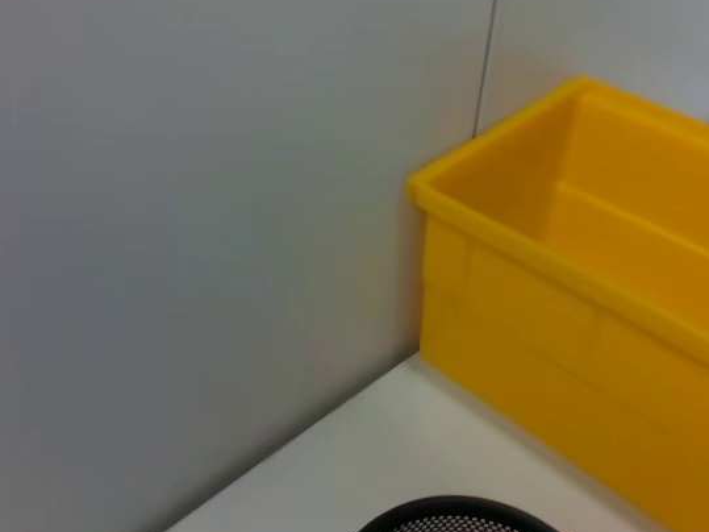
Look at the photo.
### Please tell me whether the surface at (3, 381) or the surface at (204, 324) is farther from the camera. Use a full sentence.
Measured from the camera, the farther of the surface at (3, 381) and the surface at (204, 324) is the surface at (204, 324).

### How far is the surface at (676, 119) from where the picture was taken? Use a full sentence.
The range from the camera to the surface at (676, 119) is 0.40 metres.

### How far does the surface at (443, 497) lie from the point of view of this shot? Use a full sentence.
In camera coordinates, the surface at (443, 497) has a depth of 0.25 metres.

### Which of the two, the surface at (58, 264) or the surface at (667, 515), is further from the camera? Use a full sentence.
Of the surface at (58, 264) and the surface at (667, 515), the one sitting further away is the surface at (667, 515).

### How far is the surface at (689, 157) from where the picture was taken? Tell me briefly.
The surface at (689, 157) sits 0.40 metres from the camera.

